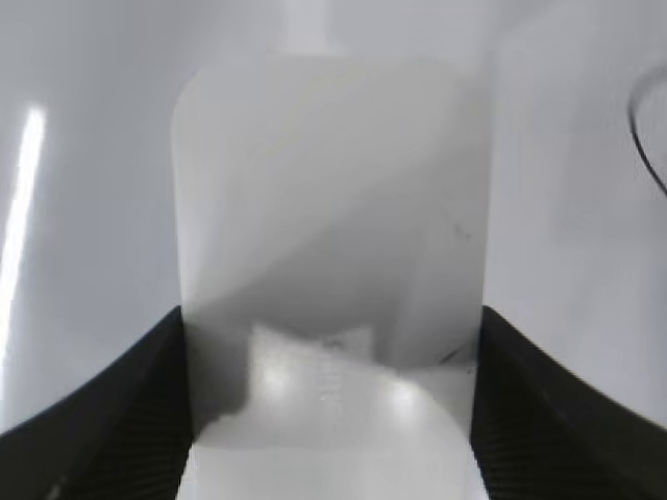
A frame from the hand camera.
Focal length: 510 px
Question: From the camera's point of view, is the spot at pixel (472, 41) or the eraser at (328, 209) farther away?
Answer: The spot at pixel (472, 41) is the more distant one.

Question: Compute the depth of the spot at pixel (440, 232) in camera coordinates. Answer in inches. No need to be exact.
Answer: Approximately 4 inches.

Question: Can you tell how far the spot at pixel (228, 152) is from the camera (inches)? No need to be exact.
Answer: Close to 4 inches.

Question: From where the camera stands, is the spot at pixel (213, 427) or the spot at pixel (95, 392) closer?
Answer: That would be the spot at pixel (95, 392).

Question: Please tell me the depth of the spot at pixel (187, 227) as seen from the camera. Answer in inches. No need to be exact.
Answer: 4 inches.

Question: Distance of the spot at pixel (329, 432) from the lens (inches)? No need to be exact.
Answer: It's about 4 inches away.

